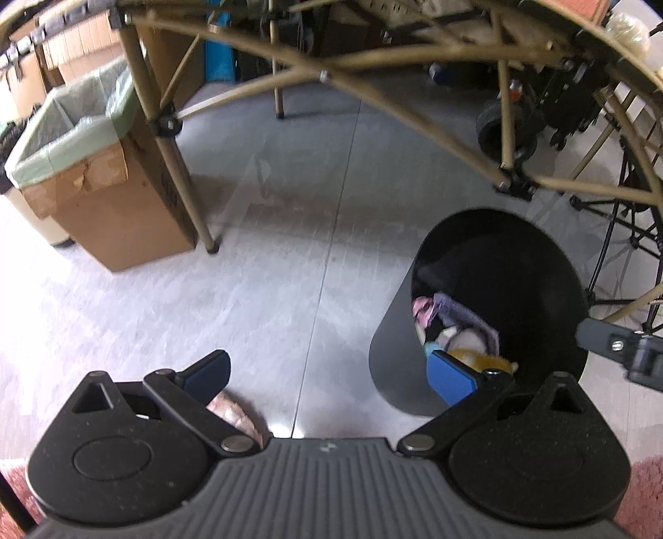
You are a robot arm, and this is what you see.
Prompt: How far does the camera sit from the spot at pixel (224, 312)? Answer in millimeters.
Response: 519 mm, roughly.

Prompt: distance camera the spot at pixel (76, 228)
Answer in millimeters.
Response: I'd say 384 mm.

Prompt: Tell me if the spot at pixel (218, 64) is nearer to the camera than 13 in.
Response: no

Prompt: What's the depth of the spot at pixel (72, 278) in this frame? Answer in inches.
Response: The depth is 21 in.

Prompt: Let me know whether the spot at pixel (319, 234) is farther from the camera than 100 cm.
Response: no

